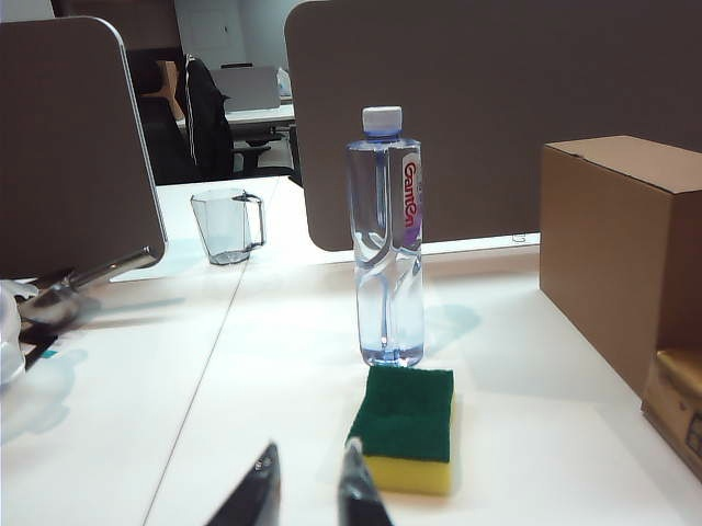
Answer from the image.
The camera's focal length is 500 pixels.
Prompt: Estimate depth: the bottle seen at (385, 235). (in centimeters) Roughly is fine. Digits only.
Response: 42

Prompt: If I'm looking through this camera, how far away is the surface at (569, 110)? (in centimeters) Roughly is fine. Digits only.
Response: 67

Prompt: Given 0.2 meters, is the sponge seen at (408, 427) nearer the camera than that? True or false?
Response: false

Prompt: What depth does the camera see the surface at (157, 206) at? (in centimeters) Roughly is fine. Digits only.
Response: 69

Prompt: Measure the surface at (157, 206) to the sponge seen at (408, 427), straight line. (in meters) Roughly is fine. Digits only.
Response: 0.50

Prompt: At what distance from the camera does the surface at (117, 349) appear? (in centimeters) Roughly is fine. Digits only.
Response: 54

